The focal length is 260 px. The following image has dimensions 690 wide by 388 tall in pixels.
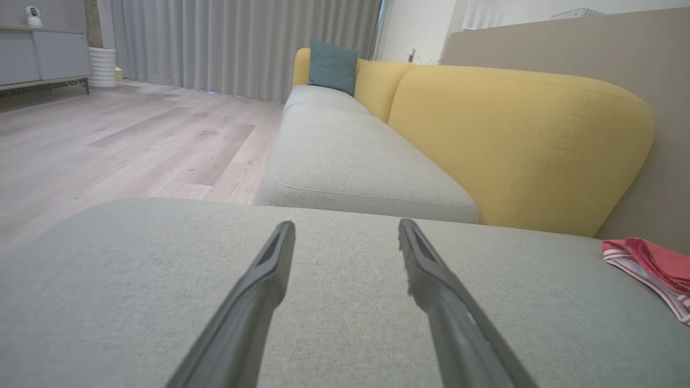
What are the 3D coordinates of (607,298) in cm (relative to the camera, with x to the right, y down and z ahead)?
(35.0, 12.4, 33.3)

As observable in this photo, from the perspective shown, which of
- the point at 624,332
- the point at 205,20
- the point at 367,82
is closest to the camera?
the point at 624,332

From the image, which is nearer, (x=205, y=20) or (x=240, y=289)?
(x=240, y=289)

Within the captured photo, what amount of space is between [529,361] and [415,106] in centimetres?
118.7

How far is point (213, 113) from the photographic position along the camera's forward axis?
237.1 cm

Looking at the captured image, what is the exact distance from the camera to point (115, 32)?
2828 millimetres

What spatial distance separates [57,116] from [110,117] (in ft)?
0.951

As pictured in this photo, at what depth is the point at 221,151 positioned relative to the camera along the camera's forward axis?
1.584m

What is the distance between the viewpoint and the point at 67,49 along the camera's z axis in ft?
6.236

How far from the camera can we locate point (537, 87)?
2.076 feet

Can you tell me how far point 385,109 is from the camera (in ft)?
5.429

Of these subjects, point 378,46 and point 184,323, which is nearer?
point 184,323

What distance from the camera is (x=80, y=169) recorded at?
1104mm

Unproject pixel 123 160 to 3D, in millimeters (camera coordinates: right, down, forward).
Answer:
(-1083, -220, 1256)

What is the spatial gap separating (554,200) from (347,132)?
65.0 centimetres

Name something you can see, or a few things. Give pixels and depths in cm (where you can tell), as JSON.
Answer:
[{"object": "white ribbed pot", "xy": [102, 67], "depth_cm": 236.9}, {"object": "pale wooden floor", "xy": [107, 140], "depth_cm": 142.6}, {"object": "teal pillow", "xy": [332, 66], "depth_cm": 248.5}, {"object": "grey cabinet", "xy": [43, 59]}, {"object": "sofa", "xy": [345, 156], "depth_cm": 71.7}]

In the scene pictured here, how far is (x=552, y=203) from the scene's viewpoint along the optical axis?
0.614 m

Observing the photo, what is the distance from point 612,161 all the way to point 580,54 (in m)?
0.463
